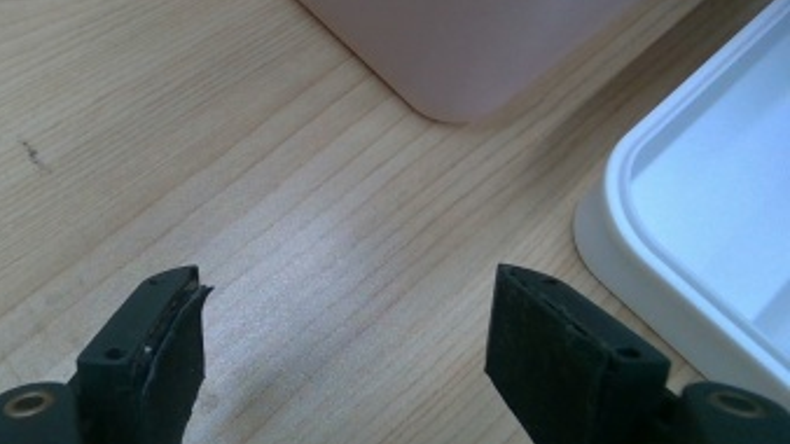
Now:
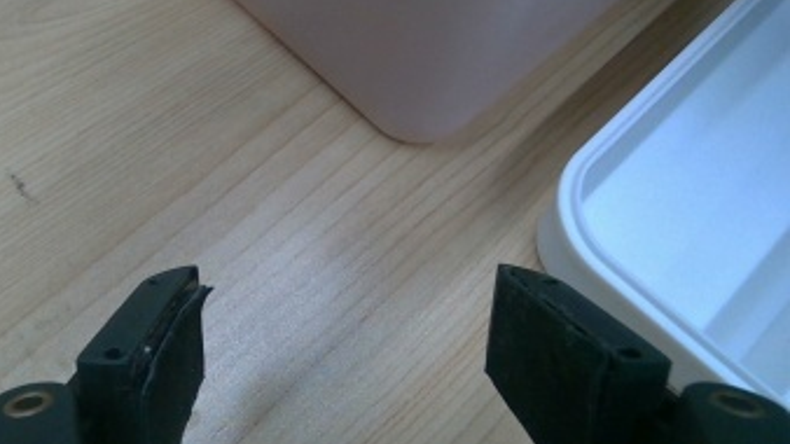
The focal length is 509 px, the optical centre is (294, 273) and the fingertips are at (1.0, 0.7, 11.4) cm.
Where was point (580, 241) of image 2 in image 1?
[627, 226]
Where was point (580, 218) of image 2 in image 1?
[628, 203]
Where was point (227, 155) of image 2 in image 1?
[252, 128]
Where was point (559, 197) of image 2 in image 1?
[606, 180]
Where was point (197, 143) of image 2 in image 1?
[220, 115]
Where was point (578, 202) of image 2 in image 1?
[626, 185]
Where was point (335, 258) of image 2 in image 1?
[363, 239]
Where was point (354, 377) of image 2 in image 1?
[380, 364]
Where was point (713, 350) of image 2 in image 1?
[760, 341]
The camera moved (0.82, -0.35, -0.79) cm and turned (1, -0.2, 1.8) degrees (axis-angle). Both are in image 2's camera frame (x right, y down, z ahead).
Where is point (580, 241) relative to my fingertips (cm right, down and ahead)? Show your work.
Same point in image 1: (627, 226)
Lens distortion: small
Corrected for the turn = (627, 226) rotated by (-1, 0.2, -1.8) degrees = (627, 224)
Disparity in x = 627 − 580 = 47 px
Pixels from centre = 627 − 294 = 333 px
Depth = (focal length × move right − pixels from centre × move ahead) ÷ disparity = (509 × 0.82 − 333 × (-0.79)) ÷ 47 = (417.38 − (-263.07)) ÷ 47 = 680.45 ÷ 47 = 14.5 cm
Right of the camera = (x − centre x) × depth ÷ focal length = (580 − 294) × 14.5 ÷ 509 = 8.1 cm
Down from the camera = (y − centre y) × depth ÷ focal length = (241 − 273) × 14.5 ÷ 509 = -0.9 cm
Offset = (right, down, depth) − fingertips = (8.1, -0.9, 14.5) − (1.0, 0.7, 11.4) = (7.1, -1.6, 3.1) cm
Between the fingers? no
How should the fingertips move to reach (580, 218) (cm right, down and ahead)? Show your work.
Same point in image 1: (628, 203)
Lens distortion: small
Corrected for the turn = (628, 203) rotated by (-1, 0.2, -1.8) degrees = (628, 201)
Disparity in x = 628 − 580 = 48 px
Pixels from centre = 628 − 294 = 334 px
Depth = (focal length × move right − pixels from centre × move ahead) ÷ disparity = (509 × 0.82 − 334 × (-0.79)) ÷ 48 = (417.38 − (-263.86)) ÷ 48 = 681.24 ÷ 48 = 14.2 cm
Right of the camera = (x − centre x) × depth ÷ focal length = (580 − 294) × 14.2 ÷ 509 = 8.0 cm
Down from the camera = (y − centre y) × depth ÷ focal length = (218 − 273) × 14.2 ÷ 509 = -1.5 cm
Offset = (right, down, depth) − fingertips = (8.0, -1.5, 14.2) − (1.0, 0.7, 11.4) = (7.0, -2.2, 2.8) cm
Between the fingers? no
